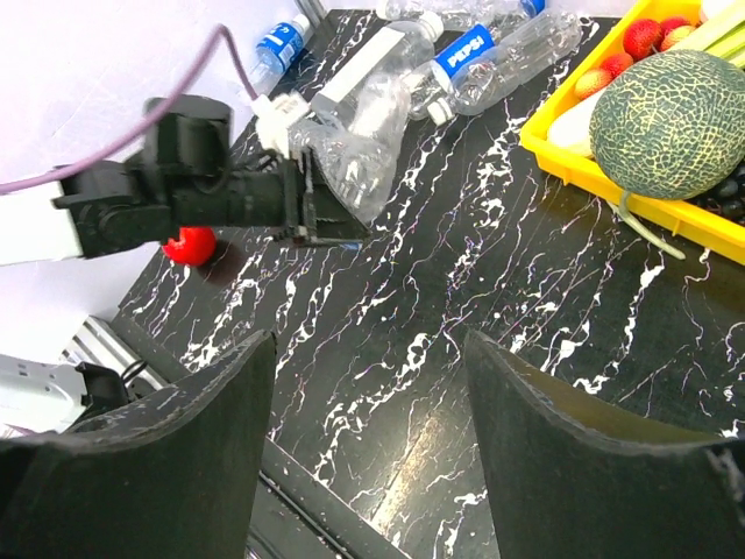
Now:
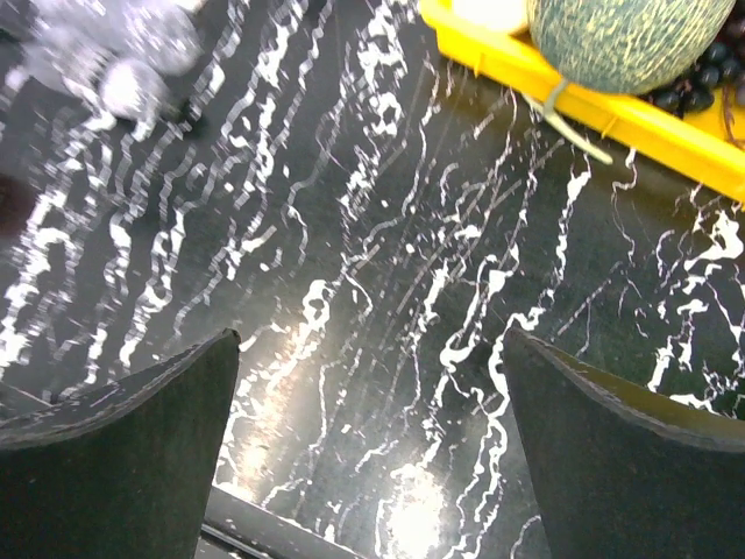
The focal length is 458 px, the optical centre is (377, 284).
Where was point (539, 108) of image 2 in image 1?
[618, 212]
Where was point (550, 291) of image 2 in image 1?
[615, 363]
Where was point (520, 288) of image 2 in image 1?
[588, 357]
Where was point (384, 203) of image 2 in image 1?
[481, 278]
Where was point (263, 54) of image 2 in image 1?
[409, 170]
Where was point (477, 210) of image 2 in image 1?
[557, 289]
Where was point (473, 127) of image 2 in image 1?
[561, 225]
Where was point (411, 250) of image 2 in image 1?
[497, 317]
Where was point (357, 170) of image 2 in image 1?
[464, 253]
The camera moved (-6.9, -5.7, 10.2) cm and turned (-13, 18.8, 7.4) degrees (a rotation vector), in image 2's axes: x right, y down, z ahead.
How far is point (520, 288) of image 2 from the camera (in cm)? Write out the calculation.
Same point in image 1: (588, 357)
Lens distortion: small
Corrected for the turn = (588, 357) rotated by (13, -18.8, -7.4) degrees = (424, 234)
Shift in x = 424 - 520 = -96 px
Pixels from centre = 424 - 377 = 47 px
Depth = (focal length * move right - pixels from centre * move ahead) / shift = (458 * (-6.9) - 47 * 10.2) / (-96) = (-3160.2 - 479.4) / (-96) = -3639.6 / (-96) = 37.9 cm
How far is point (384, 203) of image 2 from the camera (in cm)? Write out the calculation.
Same point in image 1: (481, 278)
Lens distortion: small
Corrected for the turn = (481, 278) rotated by (13, -18.8, -7.4) degrees = (321, 169)
Shift in x = 321 - 384 = -63 px
Pixels from centre = 321 - 377 = -56 px
Depth = (focal length * move right - pixels from centre * move ahead) / shift = (458 * (-6.9) - (-56) * 10.2) / (-63) = (-3160.2 - (-571.2)) / (-63) = -2589 / (-63) = 41.1 cm
